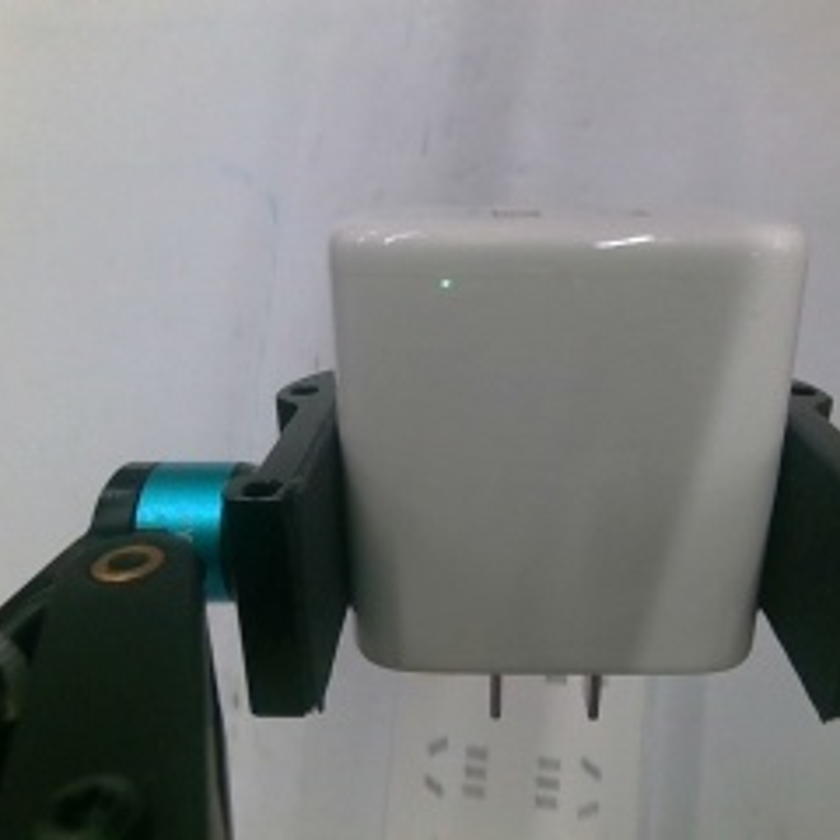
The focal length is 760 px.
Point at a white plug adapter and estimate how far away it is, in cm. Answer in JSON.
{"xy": [565, 344], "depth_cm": 7.5}
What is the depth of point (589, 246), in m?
0.072
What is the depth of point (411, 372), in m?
0.078
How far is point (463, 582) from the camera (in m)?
0.088
